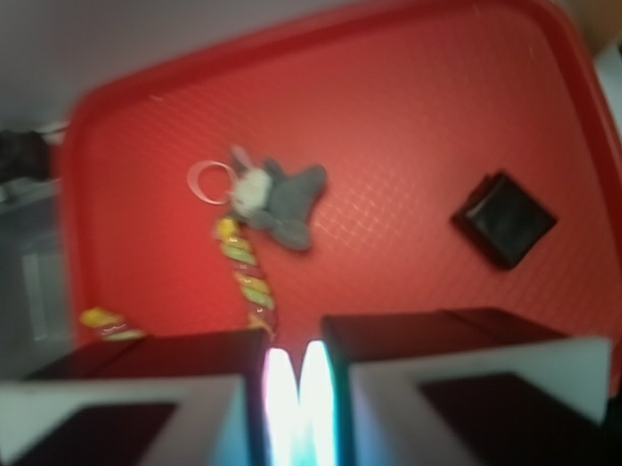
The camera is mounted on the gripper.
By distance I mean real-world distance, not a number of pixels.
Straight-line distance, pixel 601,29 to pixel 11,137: 17.7 in.
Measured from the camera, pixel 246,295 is 9.5 in away.
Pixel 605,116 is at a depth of 8.5 in.
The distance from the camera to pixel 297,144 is 9.9 in.
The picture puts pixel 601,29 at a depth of 8.6 in.
